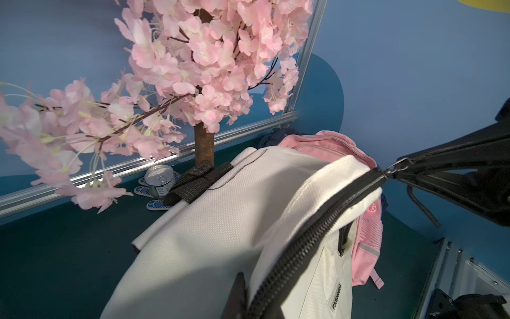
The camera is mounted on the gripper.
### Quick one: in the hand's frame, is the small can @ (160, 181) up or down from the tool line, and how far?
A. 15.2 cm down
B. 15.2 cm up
A

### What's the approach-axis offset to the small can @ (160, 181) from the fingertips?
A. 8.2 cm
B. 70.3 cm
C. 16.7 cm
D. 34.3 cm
D

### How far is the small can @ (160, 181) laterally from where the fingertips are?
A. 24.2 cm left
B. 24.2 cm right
A

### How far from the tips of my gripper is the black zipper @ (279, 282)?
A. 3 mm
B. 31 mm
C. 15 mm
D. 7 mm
B

